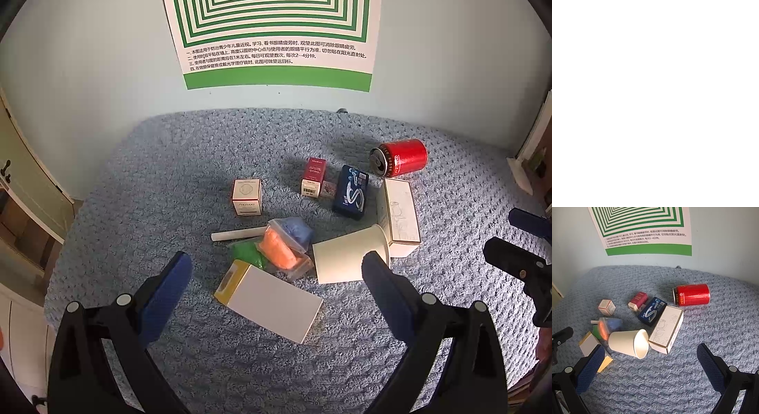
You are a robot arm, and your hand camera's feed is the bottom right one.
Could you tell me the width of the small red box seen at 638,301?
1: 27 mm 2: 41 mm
2
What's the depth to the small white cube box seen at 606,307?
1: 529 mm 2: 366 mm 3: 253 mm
2
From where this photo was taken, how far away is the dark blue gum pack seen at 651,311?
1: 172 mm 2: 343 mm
2
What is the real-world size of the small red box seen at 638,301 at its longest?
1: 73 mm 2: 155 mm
1
